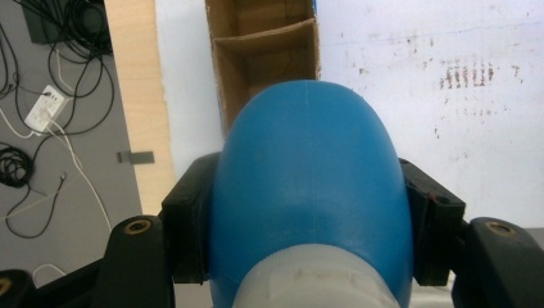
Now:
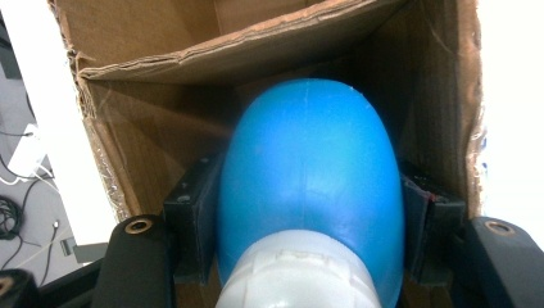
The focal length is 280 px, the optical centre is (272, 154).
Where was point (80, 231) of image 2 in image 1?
[135, 143]
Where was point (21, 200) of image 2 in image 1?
[32, 153]
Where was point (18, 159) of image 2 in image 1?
[34, 115]
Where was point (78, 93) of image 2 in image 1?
[210, 46]
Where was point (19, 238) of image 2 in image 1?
[28, 186]
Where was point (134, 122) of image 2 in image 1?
[220, 59]
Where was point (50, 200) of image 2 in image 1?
[60, 155]
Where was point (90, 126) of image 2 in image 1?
[213, 56]
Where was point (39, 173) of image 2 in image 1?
[52, 130]
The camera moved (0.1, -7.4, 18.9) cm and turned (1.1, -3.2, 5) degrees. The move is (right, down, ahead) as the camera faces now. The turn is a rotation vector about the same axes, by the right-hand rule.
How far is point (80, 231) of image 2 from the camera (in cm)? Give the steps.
Match in image 1: (135, 143)
Lens distortion: small
Without the rotation = (135, 143) rotated by (-1.1, 3.2, -5) degrees = (154, 160)
Shift in x = 154 - 80 = 74 px
Pixels from centre = 154 - 272 = -118 px
Depth = (focal length * move right - pixels from centre * move ahead) / shift = (280 * 0.1 - (-118) * 18.9) / 74 = (28 - (-2230.2)) / 74 = 2258.2 / 74 = 30.5 cm
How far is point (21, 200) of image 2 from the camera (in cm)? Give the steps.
Match in image 1: (32, 153)
Lens distortion: small
Without the rotation = (32, 153) rotated by (-1.1, 3.2, -5) degrees = (59, 178)
Shift in x = 59 - 21 = 38 px
Pixels from centre = 59 - 272 = -213 px
Depth = (focal length * move right - pixels from centre * move ahead) / shift = (280 * 0.1 - (-213) * 18.9) / 38 = (28 - (-4025.7)) / 38 = 4053.7 / 38 = 106.7 cm
